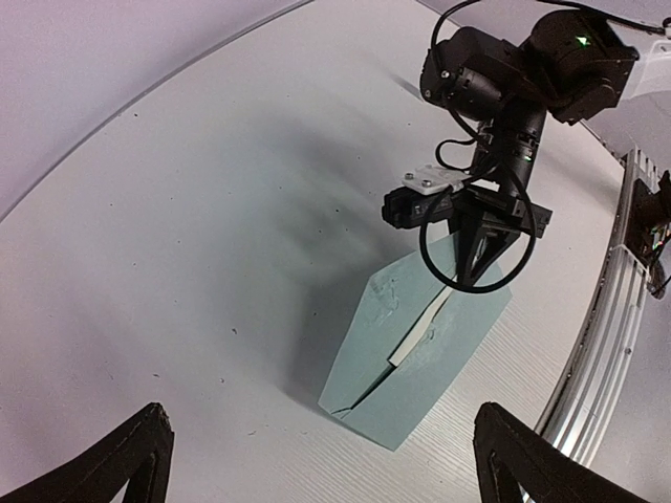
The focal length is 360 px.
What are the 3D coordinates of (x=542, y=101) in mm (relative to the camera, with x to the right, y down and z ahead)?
(169, -112, 226)

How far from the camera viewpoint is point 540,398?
36.9 centimetres

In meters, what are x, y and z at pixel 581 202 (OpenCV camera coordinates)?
(0.436, -0.073, 0.498)

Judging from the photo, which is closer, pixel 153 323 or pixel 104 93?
pixel 153 323

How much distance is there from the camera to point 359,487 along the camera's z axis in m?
0.311

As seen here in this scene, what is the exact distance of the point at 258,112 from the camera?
0.464 metres

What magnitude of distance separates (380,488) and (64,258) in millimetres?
448

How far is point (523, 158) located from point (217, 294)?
328 millimetres

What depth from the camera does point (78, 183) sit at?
391 mm

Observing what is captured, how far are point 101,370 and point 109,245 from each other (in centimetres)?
14.5

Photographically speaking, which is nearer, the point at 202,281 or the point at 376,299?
the point at 376,299

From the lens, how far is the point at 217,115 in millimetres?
455

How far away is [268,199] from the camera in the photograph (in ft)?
1.370

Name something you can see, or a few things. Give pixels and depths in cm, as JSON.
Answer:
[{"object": "pale strip", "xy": [419, 330], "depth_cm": 29.7}, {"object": "envelope", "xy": [440, 367], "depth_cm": 31.0}]

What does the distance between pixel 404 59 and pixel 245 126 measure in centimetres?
31.0

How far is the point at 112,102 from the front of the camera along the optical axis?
1.420ft

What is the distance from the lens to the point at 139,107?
0.446 metres

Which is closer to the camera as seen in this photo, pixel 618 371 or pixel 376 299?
pixel 376 299
